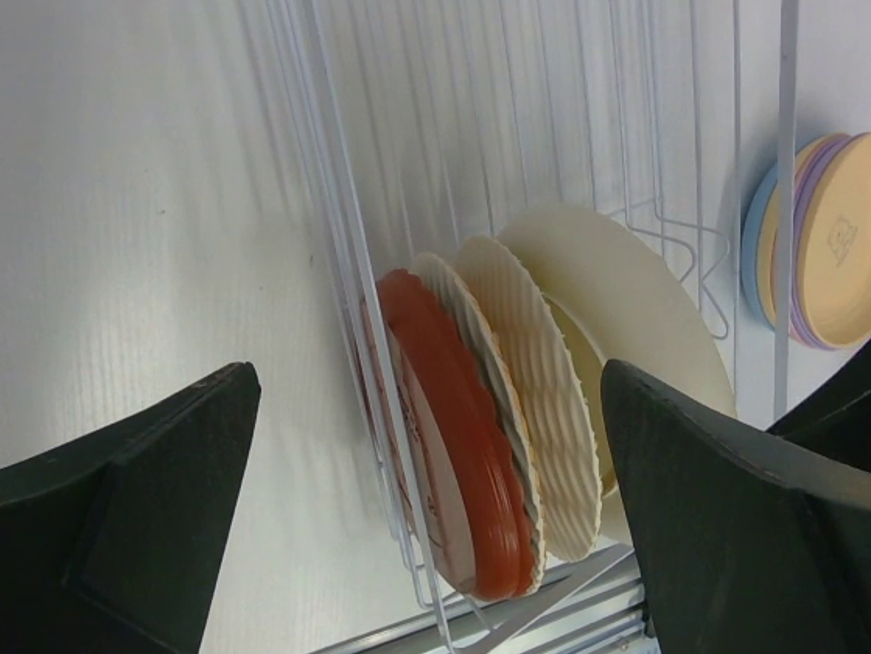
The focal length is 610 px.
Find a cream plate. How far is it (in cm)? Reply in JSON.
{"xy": [510, 299], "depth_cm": 27.3}
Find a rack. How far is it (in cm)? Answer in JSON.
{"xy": [475, 73], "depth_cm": 38.9}
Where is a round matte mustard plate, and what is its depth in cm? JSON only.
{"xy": [856, 243], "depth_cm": 56.3}
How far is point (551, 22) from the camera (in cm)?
41.1
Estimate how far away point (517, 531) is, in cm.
24.0
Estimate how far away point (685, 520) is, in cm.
9.4
